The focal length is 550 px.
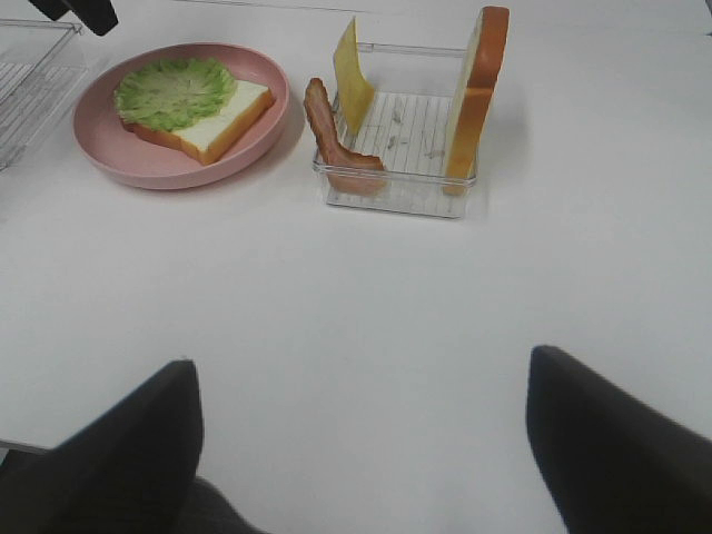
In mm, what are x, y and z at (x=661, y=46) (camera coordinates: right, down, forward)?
(338, -223, 624)

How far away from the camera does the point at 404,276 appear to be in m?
0.432

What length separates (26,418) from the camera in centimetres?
36.9

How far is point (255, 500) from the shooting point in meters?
0.332

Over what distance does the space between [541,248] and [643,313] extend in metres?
0.086

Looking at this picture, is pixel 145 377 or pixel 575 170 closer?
pixel 145 377

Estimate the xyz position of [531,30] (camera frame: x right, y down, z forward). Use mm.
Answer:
(203, -251, 653)

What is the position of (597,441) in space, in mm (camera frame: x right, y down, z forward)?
(39, 32, 91)

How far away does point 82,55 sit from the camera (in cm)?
64.7

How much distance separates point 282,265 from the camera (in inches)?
17.43

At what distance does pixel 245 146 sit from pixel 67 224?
16.8 cm

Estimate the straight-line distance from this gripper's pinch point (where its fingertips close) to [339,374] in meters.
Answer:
0.266

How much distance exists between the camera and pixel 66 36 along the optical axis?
0.591 meters

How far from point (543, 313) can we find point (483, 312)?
0.043 m

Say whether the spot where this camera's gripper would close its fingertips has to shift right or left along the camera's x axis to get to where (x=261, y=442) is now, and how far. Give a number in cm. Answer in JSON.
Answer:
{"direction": "left", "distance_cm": 6.0}

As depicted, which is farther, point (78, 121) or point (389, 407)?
point (78, 121)

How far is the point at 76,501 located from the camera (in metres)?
0.070

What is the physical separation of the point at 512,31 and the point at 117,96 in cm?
43.9

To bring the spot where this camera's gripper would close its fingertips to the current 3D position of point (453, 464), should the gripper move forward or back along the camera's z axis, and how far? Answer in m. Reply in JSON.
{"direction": "forward", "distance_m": 0.220}

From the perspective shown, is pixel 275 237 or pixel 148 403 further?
pixel 275 237

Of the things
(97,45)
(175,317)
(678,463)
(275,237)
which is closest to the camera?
(678,463)

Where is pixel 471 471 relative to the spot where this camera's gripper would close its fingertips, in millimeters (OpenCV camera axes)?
(69, 104, 217)

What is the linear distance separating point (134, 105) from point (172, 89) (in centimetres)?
4.1

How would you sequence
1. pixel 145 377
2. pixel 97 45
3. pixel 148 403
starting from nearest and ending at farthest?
pixel 148 403 → pixel 145 377 → pixel 97 45

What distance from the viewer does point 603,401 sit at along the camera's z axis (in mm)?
93

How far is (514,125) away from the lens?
0.546 m
